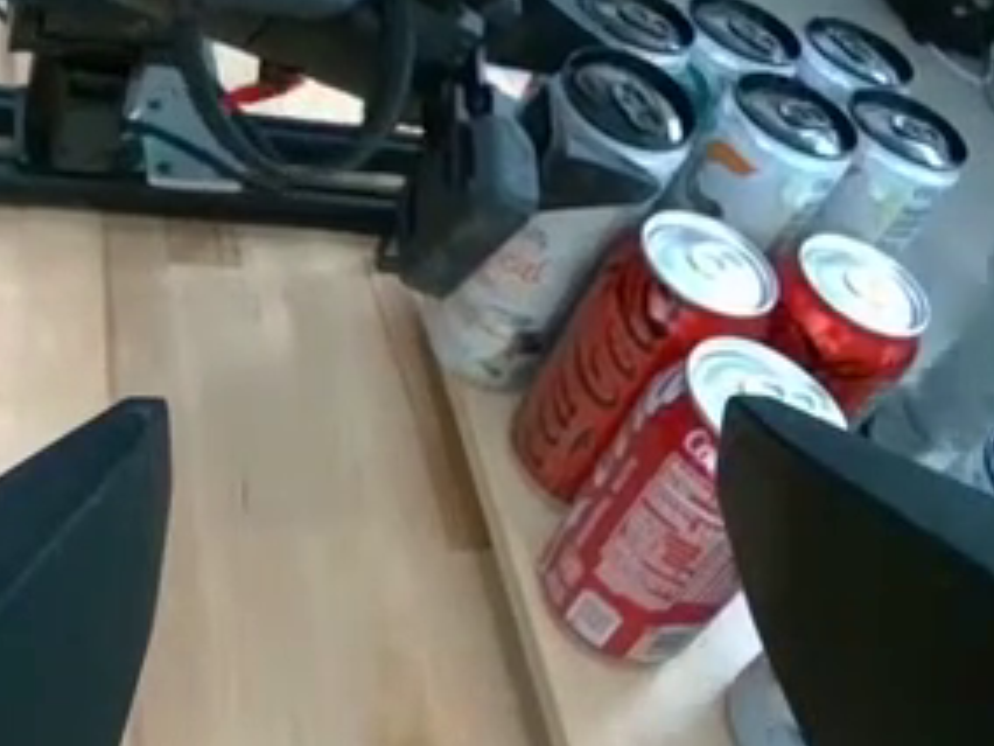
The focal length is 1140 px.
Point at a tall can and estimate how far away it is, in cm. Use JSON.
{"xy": [911, 152], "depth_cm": 46.9}
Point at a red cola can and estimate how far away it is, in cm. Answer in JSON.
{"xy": [848, 320], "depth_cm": 42.2}
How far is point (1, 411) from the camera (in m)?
0.486
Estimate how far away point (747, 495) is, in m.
0.100
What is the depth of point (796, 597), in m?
0.092
